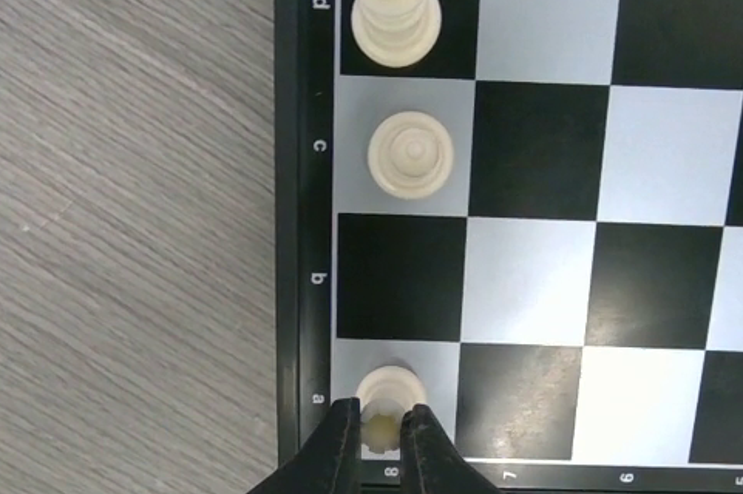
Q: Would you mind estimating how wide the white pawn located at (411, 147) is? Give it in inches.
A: 0.8 inches or so.
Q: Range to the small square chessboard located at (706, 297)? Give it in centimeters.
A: The camera is 16.7 centimeters from the small square chessboard located at (706, 297).
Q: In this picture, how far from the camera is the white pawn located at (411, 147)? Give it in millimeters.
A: 154 millimeters or so.
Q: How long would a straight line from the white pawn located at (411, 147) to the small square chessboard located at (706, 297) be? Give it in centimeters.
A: 8.3 centimeters or so.
